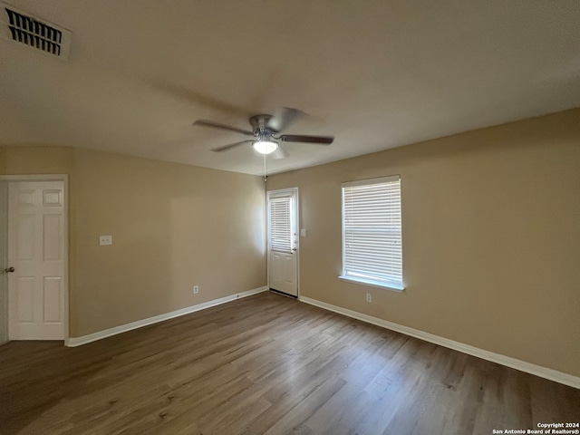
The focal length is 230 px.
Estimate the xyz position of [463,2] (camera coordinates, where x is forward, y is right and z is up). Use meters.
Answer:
(1.06, 0.81, 1.00)

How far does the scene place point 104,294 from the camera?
10.4 feet

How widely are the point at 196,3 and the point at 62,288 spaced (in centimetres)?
383

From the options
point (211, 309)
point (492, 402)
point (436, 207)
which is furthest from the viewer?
point (211, 309)

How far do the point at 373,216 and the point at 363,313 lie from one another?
1523 mm

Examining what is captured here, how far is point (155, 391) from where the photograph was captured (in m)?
2.11

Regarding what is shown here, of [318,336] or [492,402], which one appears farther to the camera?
[318,336]

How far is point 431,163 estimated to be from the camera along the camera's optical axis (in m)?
2.91

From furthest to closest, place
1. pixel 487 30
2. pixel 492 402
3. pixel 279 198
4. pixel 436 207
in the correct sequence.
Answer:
pixel 279 198 → pixel 436 207 → pixel 492 402 → pixel 487 30

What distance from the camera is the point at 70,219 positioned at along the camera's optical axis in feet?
9.77

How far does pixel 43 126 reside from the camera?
2324 mm

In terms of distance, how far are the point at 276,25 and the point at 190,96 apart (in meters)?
0.97

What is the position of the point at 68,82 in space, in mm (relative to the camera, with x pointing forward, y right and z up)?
(1610, -1569, 953)

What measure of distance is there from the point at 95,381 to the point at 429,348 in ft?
12.0

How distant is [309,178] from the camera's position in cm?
432

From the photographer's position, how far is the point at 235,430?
1.71 metres

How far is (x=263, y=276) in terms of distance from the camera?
5125 mm

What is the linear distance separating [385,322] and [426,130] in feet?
8.60

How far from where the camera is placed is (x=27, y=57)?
4.43 ft

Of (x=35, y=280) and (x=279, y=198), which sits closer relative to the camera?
(x=35, y=280)

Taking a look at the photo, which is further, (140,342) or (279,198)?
(279,198)

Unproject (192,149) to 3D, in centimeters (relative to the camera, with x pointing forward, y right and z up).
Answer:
(314, -135, 95)

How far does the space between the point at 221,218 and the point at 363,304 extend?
298cm
